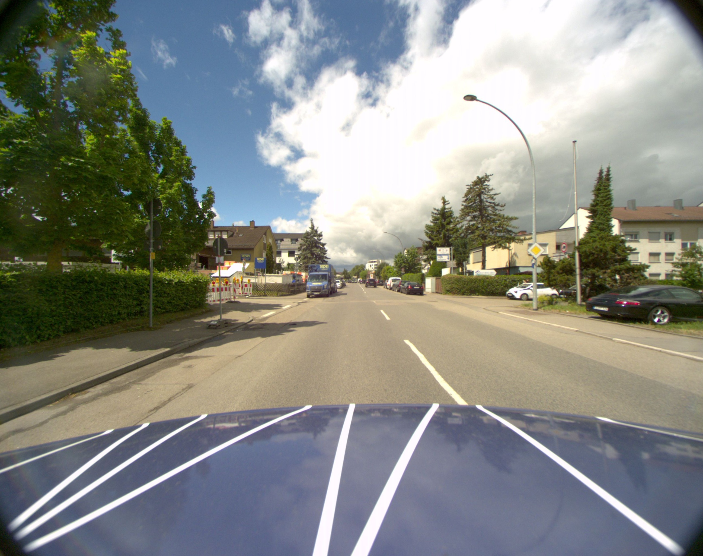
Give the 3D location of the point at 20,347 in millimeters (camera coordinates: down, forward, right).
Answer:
(1368, 5032, -6775)

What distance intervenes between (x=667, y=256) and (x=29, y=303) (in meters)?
54.4

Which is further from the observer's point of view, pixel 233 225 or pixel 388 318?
pixel 233 225

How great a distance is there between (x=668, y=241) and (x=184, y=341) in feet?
171

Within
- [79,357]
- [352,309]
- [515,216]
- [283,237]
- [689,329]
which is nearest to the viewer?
[79,357]

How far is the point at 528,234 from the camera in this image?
90.6 feet

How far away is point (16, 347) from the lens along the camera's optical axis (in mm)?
5006

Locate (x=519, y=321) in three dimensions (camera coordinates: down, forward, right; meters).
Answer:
(1.61, 9.90, 6.69)

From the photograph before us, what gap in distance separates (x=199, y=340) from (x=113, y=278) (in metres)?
3.35

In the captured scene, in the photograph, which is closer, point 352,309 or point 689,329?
point 689,329

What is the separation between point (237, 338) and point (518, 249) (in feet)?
99.7

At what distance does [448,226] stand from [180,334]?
29384 millimetres

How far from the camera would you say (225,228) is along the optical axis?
143ft

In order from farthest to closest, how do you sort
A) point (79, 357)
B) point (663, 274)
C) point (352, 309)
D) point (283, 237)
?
1. point (283, 237)
2. point (663, 274)
3. point (352, 309)
4. point (79, 357)

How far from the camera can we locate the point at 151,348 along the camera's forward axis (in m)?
5.90

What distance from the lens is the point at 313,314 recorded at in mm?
12005

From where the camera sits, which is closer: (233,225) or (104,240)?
(104,240)

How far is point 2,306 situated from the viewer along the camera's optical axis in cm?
468

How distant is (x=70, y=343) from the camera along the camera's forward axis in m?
5.81

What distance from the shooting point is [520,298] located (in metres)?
19.6

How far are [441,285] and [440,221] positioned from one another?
988cm

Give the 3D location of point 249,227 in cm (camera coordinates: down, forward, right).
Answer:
(-958, 4421, -1847)

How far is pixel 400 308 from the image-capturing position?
13.5m
